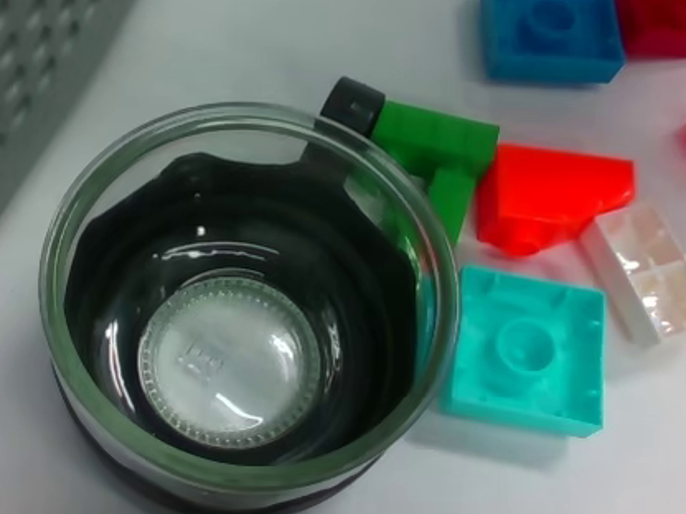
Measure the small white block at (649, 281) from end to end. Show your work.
Physical span ≈ 3.0 cm
Endpoints: (612, 213), (678, 333)
Apparent span = sqrt((678 - 612)^2 + (333 - 213)^2) = 137 px
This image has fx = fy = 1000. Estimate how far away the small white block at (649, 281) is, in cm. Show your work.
Distance from the camera = focal length * physical span / apparent span = 1000 * 3.0 / 137 = 21.9 cm
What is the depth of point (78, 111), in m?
0.25
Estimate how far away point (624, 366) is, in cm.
22.8
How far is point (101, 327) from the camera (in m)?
0.21
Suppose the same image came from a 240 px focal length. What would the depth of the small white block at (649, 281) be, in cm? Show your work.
Distance from the camera = focal length * physical span / apparent span = 240 * 3.0 / 137 = 5.3 cm
